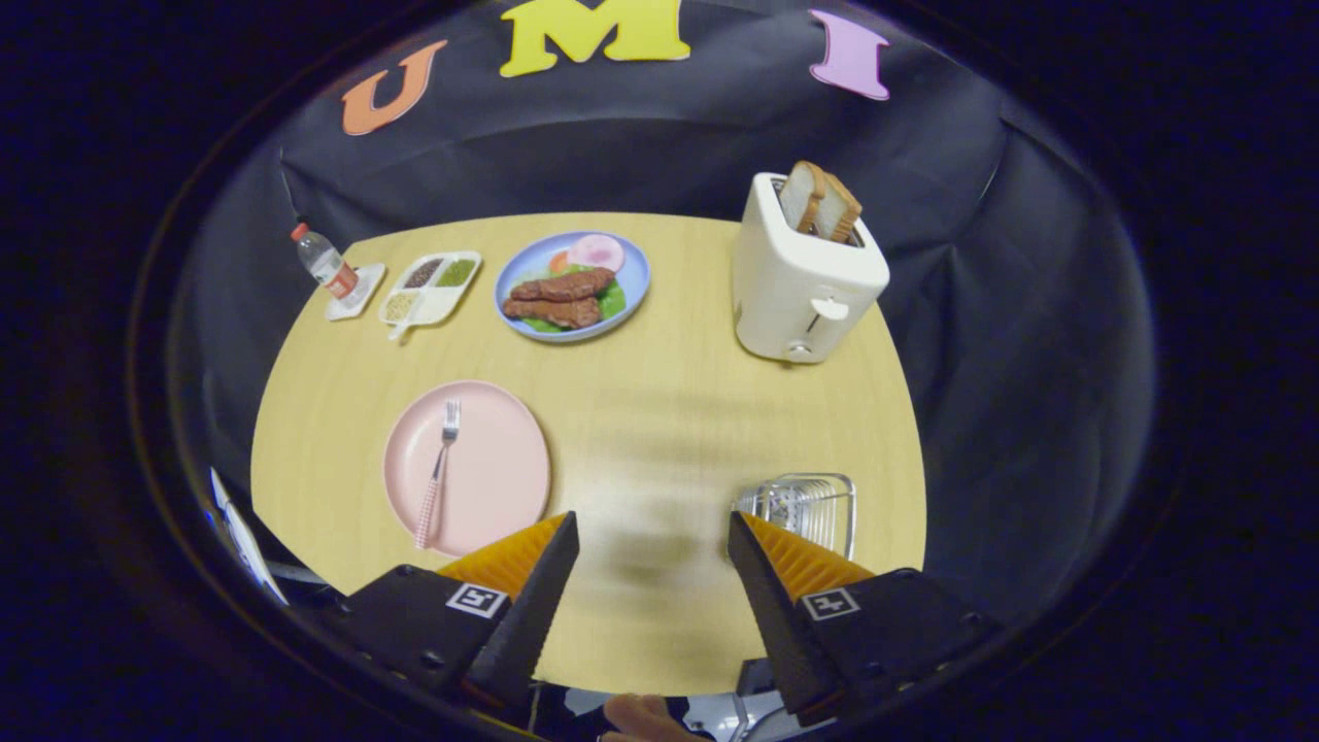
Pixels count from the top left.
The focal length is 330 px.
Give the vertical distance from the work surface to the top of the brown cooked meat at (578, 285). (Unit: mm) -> 51 mm
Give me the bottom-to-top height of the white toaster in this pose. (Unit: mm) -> 180 mm
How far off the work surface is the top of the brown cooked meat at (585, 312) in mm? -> 43 mm
